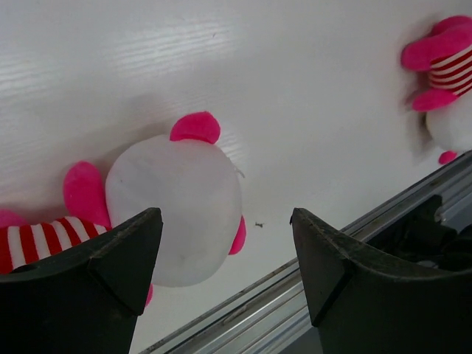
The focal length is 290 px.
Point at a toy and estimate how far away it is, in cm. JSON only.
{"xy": [441, 54], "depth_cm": 35.9}
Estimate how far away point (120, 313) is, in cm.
9.9
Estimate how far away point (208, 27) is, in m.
0.249
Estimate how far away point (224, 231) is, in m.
0.211
